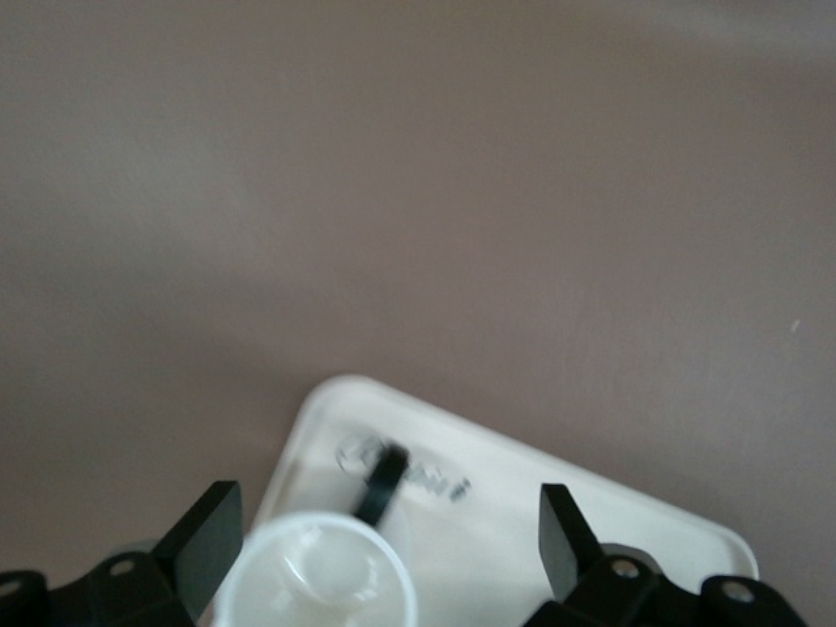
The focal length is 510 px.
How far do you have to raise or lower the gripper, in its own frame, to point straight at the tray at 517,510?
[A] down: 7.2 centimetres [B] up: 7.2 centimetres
[A] down: 7.2 centimetres
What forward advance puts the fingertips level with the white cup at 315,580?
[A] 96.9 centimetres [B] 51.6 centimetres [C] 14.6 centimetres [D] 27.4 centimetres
[C] 14.6 centimetres
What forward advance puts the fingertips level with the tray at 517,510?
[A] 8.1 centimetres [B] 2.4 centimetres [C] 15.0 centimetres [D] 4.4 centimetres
[C] 15.0 centimetres
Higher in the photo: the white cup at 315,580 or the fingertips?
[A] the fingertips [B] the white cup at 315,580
[A] the fingertips
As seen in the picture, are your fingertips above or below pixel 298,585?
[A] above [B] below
[A] above
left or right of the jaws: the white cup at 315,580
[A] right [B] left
[B] left
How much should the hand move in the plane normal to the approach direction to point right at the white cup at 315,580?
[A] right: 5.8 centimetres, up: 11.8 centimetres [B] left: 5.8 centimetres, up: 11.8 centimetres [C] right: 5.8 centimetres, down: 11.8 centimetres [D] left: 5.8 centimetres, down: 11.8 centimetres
[D] left: 5.8 centimetres, down: 11.8 centimetres
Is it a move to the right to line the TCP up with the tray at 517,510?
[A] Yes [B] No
[A] Yes
